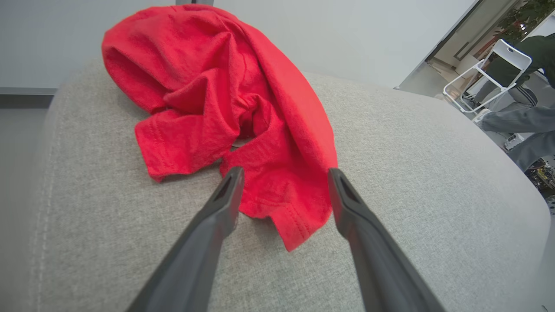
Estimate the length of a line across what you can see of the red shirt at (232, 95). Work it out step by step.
Real span: about 13.6 cm
Edges: (191, 173), (264, 35)
Span in the image = sqrt((264 - 191)^2 + (173 - 35)^2) = 156 px
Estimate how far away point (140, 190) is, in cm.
16.1
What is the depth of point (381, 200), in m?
0.25
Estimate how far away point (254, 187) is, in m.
0.18
